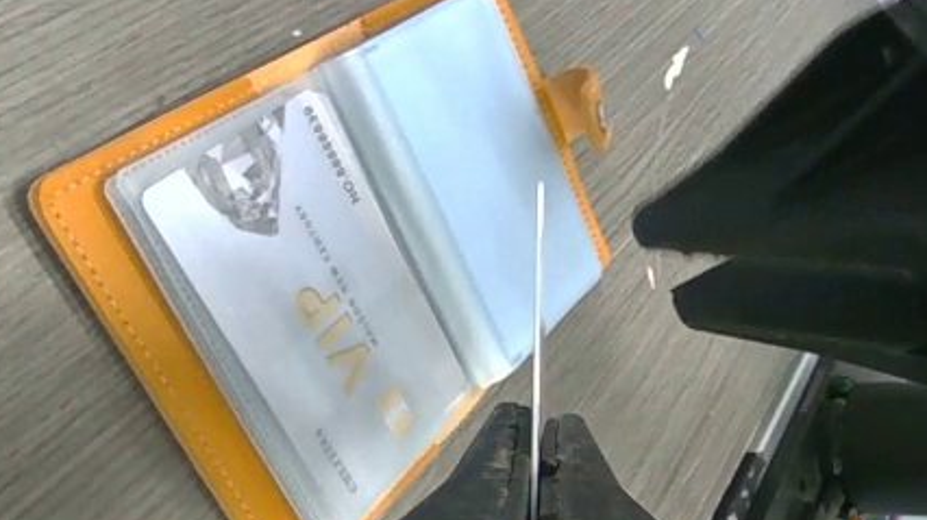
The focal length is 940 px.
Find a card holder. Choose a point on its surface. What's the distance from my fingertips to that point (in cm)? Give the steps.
Where the fingertips would meet: at (530, 426), depth ≈ 14.9 cm
Card holder: at (292, 229), depth ≈ 20.7 cm
Ahead = object depth − fingertip depth = 20.7 − 14.9 = 5.8 cm
Right of the fingertips ≈ -5.3 cm
Down from the fingertips ≈ -3.6 cm
Straight-line distance = √(ahead² + right² + down²) = √(5.8² + (-5.3)² + (-3.6)²) = 8.6 cm
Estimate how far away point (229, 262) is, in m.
0.19
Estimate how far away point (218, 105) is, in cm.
20.1
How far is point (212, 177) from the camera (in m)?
0.19
